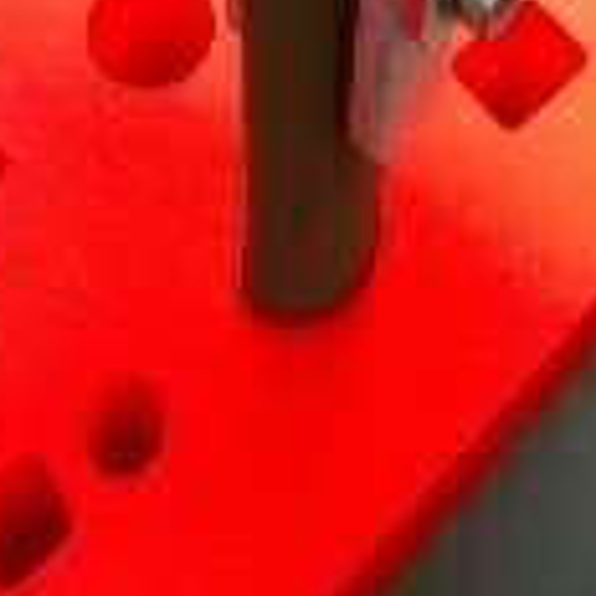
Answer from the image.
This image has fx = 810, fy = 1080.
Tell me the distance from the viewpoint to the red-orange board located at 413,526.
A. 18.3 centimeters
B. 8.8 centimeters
A.
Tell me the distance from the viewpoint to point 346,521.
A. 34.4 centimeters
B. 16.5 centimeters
B.
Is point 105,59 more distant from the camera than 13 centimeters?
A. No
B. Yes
B.
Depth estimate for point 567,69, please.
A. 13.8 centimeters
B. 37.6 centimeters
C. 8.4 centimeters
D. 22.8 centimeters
D.
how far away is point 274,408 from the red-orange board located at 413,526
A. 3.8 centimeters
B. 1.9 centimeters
A.
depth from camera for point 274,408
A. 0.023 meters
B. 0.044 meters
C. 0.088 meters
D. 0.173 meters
D.
